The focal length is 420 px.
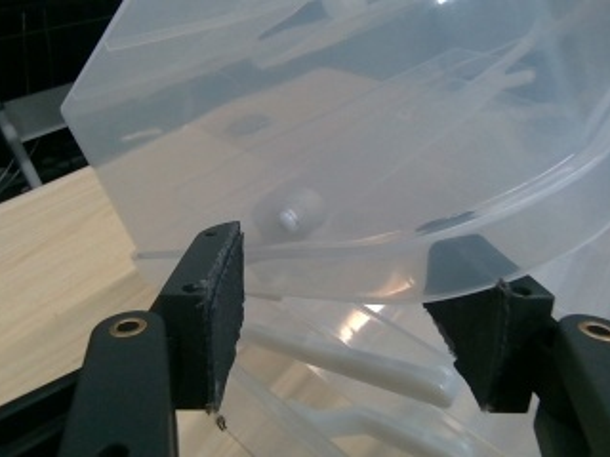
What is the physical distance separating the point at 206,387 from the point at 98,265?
1.074 ft

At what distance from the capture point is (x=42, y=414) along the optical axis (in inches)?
2.42

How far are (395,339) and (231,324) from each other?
8.41 inches

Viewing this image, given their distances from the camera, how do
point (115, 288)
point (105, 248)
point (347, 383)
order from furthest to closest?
1. point (105, 248)
2. point (115, 288)
3. point (347, 383)

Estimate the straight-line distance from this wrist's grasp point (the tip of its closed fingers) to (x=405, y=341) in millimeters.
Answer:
189

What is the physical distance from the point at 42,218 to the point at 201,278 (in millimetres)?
421

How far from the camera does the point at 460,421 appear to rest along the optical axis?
0.807ft

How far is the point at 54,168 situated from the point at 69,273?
1.752m

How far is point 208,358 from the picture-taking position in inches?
2.92

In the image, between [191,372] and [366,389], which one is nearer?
[191,372]

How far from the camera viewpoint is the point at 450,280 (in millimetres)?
82

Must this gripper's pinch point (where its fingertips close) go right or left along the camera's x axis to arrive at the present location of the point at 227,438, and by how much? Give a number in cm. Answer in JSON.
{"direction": "left", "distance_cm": 5.3}

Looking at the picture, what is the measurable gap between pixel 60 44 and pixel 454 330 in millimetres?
1902

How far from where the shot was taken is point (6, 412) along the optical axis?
5.8 cm

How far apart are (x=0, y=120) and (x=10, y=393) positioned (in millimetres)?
1472

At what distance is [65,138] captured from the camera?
1.953m

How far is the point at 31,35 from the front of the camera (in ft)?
4.791

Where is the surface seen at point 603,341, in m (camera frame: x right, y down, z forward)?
(0.046, 0.018, 0.064)

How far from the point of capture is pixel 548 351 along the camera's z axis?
0.073m

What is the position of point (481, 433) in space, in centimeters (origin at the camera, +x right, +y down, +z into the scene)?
(10.3, 11.9, 24.1)

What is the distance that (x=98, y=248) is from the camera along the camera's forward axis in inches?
14.86

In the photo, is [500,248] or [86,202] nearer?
[500,248]

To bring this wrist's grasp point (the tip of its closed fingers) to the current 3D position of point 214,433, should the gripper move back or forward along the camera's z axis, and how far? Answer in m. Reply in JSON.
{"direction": "forward", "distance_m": 0.131}

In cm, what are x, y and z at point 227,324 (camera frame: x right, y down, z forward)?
(-1.6, 2.0, 8.6)

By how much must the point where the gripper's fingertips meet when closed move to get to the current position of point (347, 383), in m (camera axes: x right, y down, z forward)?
(0.020, 0.093, 0.153)

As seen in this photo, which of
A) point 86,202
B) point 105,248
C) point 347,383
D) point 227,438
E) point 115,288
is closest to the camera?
point 227,438

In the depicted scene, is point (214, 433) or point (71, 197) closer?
point (214, 433)
